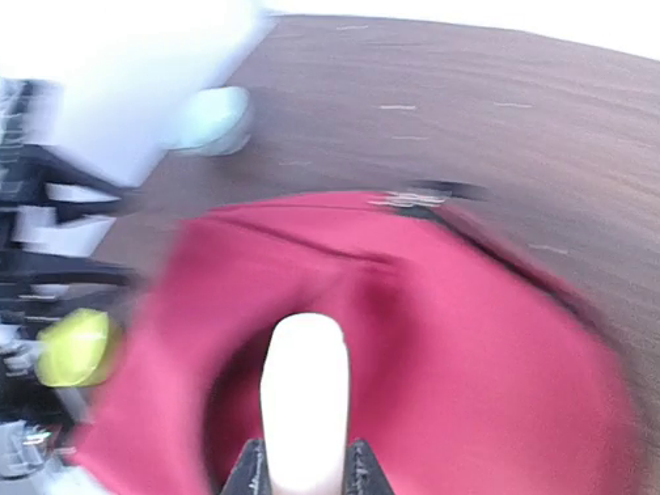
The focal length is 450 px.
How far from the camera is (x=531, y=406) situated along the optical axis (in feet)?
0.61

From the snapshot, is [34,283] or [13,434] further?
[13,434]

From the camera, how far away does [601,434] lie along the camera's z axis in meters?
0.16

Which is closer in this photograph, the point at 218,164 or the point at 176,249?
the point at 176,249

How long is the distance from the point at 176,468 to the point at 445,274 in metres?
0.20

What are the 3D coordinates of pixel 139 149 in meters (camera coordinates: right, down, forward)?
(-0.321, -0.163, 0.690)

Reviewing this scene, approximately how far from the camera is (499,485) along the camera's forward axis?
174 millimetres

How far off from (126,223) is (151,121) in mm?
189

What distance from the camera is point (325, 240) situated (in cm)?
30.7

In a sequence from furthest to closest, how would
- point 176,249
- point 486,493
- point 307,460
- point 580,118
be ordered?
point 580,118
point 176,249
point 486,493
point 307,460

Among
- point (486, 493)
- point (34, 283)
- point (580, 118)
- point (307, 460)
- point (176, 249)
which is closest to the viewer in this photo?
point (307, 460)

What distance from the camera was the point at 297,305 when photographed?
10.41 inches

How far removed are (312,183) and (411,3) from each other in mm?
347

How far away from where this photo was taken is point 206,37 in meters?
0.71

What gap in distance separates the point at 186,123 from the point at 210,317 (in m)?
0.39

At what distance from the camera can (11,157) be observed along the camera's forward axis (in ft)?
0.60

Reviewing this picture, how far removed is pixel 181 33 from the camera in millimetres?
666

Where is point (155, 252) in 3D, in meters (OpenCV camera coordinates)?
(-0.234, 0.008, 0.567)

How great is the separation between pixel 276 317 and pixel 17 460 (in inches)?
21.45

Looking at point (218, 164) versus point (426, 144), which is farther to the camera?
point (218, 164)

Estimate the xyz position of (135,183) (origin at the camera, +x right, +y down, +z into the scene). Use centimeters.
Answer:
(-32.5, -10.4, 69.0)

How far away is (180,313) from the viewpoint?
30.6 centimetres

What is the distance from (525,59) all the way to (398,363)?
424 mm
